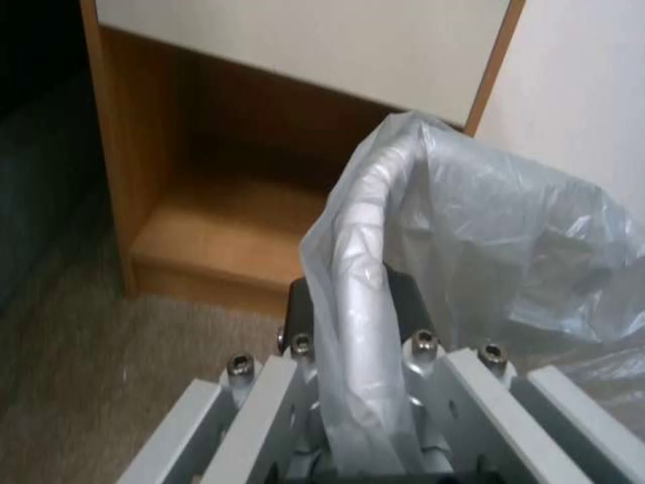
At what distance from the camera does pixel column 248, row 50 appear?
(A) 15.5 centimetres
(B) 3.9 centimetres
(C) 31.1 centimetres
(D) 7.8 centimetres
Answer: (C)
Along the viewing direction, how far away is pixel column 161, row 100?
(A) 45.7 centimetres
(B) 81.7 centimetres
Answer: (A)
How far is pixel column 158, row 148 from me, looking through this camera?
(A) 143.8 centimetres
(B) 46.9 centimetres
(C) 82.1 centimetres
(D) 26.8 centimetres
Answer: (B)
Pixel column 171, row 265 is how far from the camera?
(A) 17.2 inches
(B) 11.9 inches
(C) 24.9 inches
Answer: (A)
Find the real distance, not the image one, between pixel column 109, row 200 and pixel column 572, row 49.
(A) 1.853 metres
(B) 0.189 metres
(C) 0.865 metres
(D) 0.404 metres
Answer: (C)
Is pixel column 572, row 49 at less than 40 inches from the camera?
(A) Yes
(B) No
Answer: (A)
